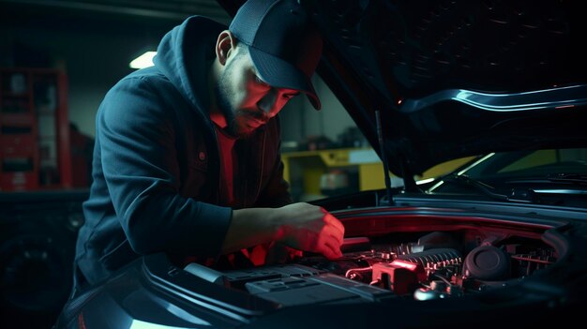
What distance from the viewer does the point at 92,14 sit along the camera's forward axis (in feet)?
23.6

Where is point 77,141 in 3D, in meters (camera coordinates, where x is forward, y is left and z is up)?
(6.87, 2.82, 0.31)

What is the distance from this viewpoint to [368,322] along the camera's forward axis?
70 cm

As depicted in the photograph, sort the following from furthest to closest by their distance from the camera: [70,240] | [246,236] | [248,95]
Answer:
[70,240] → [248,95] → [246,236]

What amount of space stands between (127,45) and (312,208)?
738cm

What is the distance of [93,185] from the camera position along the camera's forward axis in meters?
1.47

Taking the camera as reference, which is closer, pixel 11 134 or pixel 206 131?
pixel 206 131

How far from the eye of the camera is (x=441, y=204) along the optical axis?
1545 millimetres

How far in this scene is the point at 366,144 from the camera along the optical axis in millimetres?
6250

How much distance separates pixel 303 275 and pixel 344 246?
1.20 ft

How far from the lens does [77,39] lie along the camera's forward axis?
7590 millimetres

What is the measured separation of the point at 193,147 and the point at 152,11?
20.4ft

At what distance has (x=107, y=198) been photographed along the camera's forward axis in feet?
4.67

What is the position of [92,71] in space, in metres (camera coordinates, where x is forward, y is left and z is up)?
(7.78, 2.97, 1.37)

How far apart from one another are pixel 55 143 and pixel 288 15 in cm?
608

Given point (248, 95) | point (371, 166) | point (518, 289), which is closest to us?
point (518, 289)

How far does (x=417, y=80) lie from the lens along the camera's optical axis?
59.4 inches

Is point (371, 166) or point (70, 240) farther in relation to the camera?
point (371, 166)

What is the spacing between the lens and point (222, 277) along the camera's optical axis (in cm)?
98

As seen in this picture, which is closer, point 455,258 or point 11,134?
point 455,258

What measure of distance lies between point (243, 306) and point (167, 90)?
0.79 metres

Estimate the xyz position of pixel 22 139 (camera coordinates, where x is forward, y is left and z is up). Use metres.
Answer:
(6.02, 3.10, 0.29)

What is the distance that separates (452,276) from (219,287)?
583 millimetres
